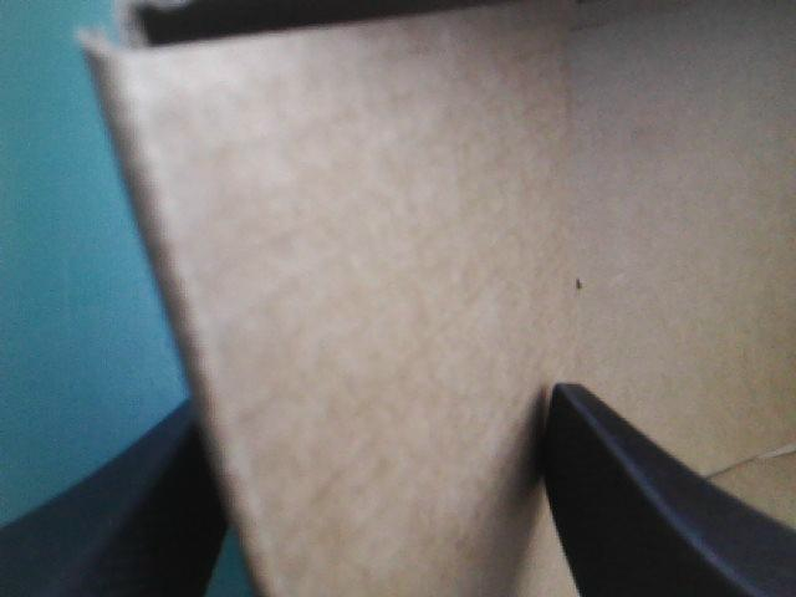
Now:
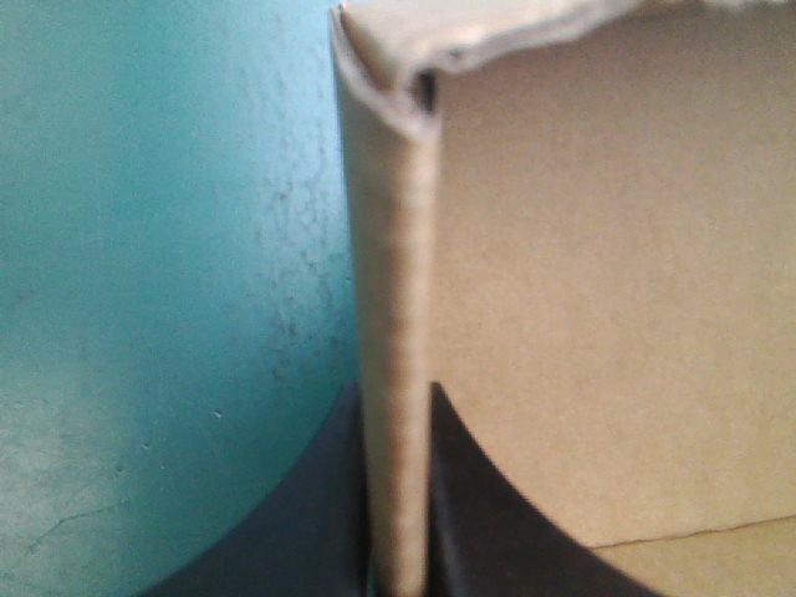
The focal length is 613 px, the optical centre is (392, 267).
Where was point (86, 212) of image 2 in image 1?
[55, 293]
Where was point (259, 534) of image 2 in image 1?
on the gripper
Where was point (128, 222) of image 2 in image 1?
[93, 300]
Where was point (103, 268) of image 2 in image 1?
[70, 339]
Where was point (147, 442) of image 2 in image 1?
hidden
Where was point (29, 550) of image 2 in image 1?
out of view
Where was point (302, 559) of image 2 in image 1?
on the gripper
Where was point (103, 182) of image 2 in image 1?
[71, 267]
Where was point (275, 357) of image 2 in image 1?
hidden
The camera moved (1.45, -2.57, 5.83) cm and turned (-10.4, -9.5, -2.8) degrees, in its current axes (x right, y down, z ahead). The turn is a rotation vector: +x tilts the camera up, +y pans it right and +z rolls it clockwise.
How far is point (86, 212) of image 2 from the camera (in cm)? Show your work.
In image 1: (55, 293)
Lens distortion: small
Corrected for the turn = (55, 293) rotated by (10.4, 9.5, 2.8) degrees = (177, 170)
Parallax in x = 177 − 86 = 91 px
Pixels from centre = 177 − 392 = -215 px
Depth = (focal length × move right − pixels from centre × move ahead) ÷ parallax = (613 × 1.45 − (-215) × 5.83) ÷ 91 = (888.85 − (-1253.45)) ÷ 91 = 2142.3 ÷ 91 = 23.5 cm
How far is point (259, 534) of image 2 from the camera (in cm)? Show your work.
In image 1: it moves with the camera, so can't triangulate
Estimated depth ≈ 6.9 cm
